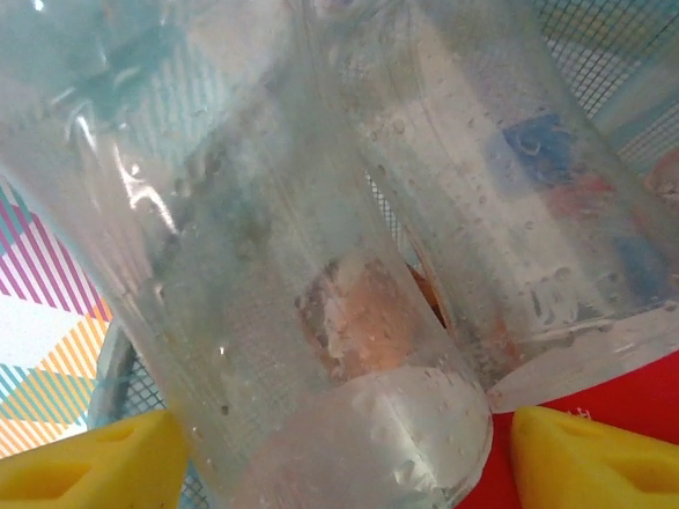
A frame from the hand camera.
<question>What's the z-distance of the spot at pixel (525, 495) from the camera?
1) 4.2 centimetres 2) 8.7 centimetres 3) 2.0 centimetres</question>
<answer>2</answer>
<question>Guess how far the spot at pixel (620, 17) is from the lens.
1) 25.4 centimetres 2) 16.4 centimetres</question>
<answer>2</answer>
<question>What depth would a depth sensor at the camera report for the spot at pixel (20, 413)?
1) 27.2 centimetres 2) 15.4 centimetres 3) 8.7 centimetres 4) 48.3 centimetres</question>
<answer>4</answer>
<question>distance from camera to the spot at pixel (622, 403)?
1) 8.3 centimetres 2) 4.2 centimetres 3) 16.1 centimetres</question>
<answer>1</answer>
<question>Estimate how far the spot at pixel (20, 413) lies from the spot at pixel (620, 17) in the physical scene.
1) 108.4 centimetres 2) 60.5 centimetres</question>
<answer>2</answer>
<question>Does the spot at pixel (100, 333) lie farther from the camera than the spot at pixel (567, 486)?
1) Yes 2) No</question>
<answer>1</answer>
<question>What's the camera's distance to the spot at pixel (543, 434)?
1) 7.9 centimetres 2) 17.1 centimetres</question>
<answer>1</answer>
